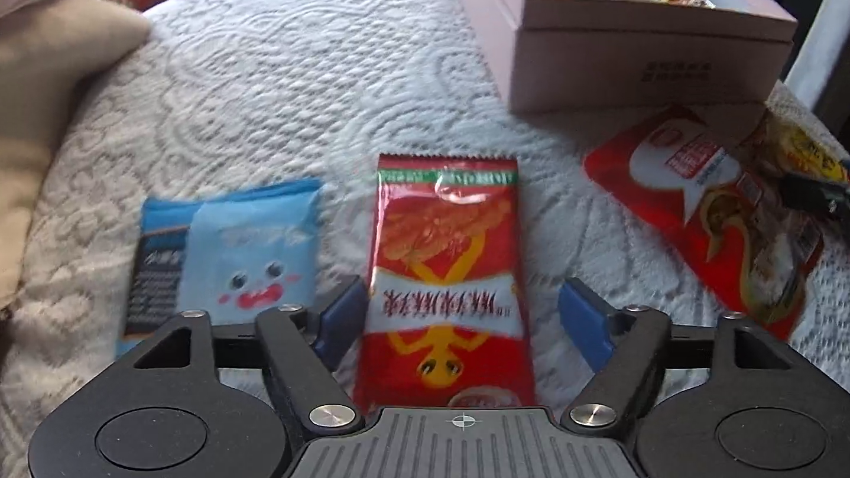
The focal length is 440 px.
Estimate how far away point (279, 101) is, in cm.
23.7
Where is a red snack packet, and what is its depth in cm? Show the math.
Location: (449, 263)
Edges: (370, 281), (523, 280)
Size in pixels = sqrt((523 - 370)**2 + (281 - 280)**2) = 153 px
Physical size ~ 5.3 cm
Distance = focal length * physical size / size in pixels = 440 * 5.3 / 153 = 15.2 cm
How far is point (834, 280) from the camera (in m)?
0.16
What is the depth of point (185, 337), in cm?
7.9
